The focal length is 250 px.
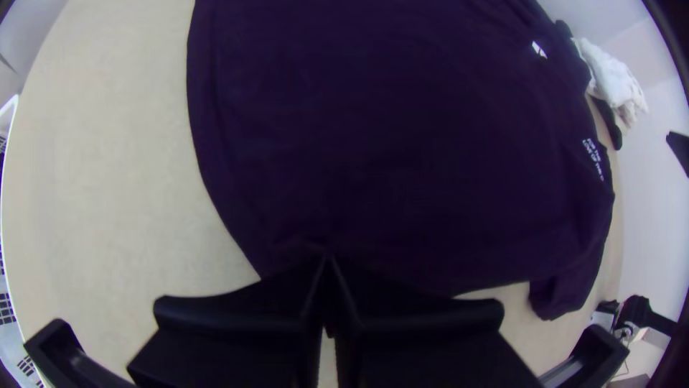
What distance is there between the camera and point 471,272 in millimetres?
154

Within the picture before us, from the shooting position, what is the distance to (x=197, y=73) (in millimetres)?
143

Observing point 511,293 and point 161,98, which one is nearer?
point 161,98

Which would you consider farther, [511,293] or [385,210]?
[511,293]

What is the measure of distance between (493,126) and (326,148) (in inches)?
5.56

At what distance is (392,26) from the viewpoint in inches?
6.25

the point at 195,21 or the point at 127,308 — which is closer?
the point at 127,308

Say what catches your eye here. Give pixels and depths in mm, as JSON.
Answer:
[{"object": "t-shirt", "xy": [402, 144], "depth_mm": 153}]

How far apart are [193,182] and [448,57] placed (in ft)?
0.711

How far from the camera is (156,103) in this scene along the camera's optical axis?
13.9 centimetres

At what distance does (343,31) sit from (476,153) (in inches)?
5.34

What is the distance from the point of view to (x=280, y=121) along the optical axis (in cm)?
14.3

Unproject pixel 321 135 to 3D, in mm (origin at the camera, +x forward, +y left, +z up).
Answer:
(147, 4, 38)

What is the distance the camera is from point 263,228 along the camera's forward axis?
137 mm

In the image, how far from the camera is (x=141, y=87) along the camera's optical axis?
137 mm

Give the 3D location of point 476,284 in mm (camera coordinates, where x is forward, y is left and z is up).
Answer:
(155, -113, -65)

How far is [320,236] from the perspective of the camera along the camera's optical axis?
0.464 feet

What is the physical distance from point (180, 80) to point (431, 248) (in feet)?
0.694
